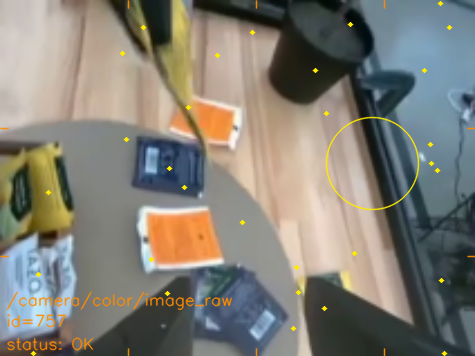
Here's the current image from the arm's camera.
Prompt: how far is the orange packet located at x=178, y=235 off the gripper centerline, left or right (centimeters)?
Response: 4.7 left

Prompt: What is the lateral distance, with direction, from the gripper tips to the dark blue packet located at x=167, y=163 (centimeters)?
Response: 6.3 left

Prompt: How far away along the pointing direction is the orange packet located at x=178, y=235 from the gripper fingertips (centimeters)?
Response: 27.4

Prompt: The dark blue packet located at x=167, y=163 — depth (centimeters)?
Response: 43.1

